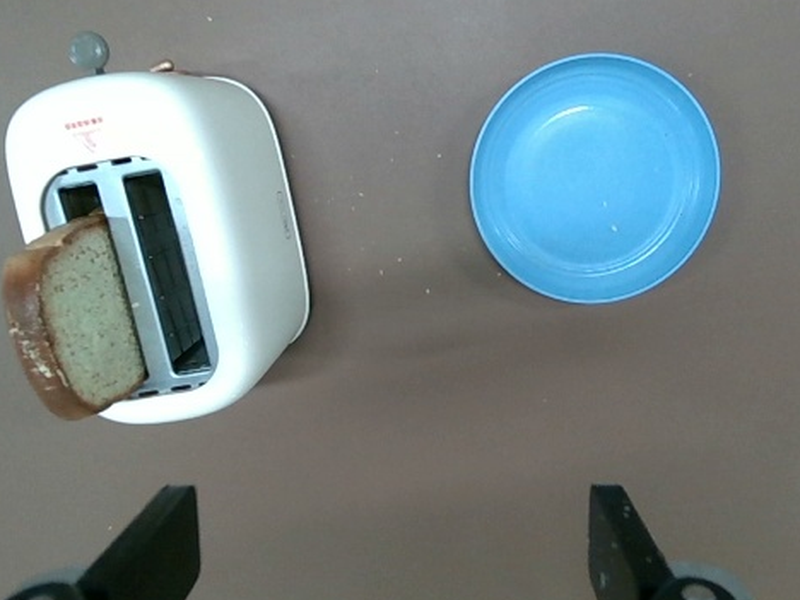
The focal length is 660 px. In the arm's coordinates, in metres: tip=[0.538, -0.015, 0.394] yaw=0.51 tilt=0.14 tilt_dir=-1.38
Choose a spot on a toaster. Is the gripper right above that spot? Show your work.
Toaster: pixel (228, 173)
Spot straight below the gripper: (446, 217)
Error right in the picture: about -0.134 m
Error up in the picture: about 0.054 m
Picture right, in the arm's axes = (cos(yaw), sin(yaw)) = (cos(0.51), sin(0.51)) = (0.873, 0.488)
Picture up, in the arm's axes = (-sin(yaw), cos(yaw)) = (-0.488, 0.873)
Move = error right * picture right + error up * picture up = -0.134 * (0.873, 0.488) + 0.054 * (-0.488, 0.873) = (-0.143, -0.018) m
New position = tip + move = (0.538, -0.015) + (-0.143, -0.018) = (0.395, -0.033) m
Distance to move = sqrt((-0.143)^2 + (-0.018)^2) = 0.144 m
Lined up (within 0.02 m)? 0.144 >= 0.02, so no
